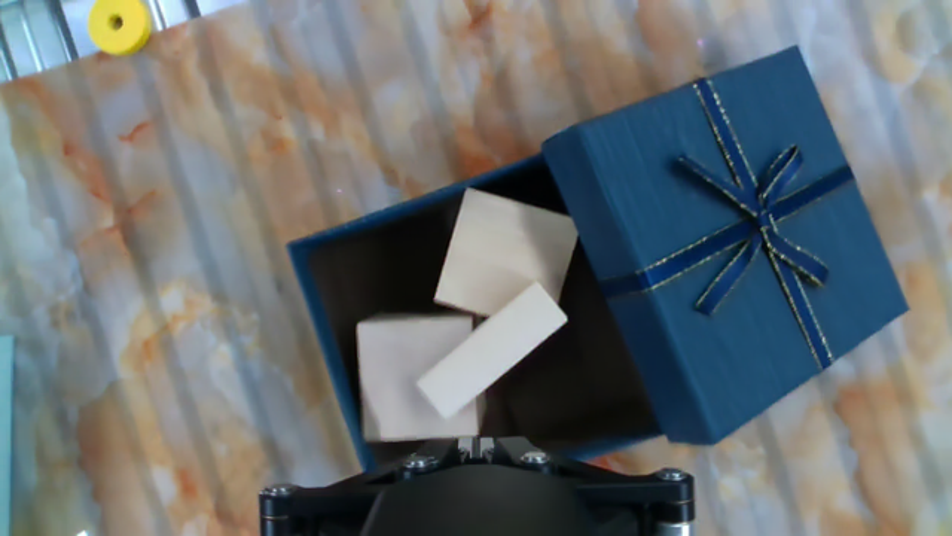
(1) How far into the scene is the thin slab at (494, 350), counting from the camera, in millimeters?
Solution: about 320 mm
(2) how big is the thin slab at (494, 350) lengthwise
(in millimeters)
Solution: about 76 mm
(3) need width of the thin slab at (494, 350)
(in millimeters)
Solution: about 24 mm
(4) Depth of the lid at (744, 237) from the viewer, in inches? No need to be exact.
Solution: about 12 in
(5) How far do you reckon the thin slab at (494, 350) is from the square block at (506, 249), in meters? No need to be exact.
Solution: about 0.05 m
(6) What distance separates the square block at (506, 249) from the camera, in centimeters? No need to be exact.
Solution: about 33 cm
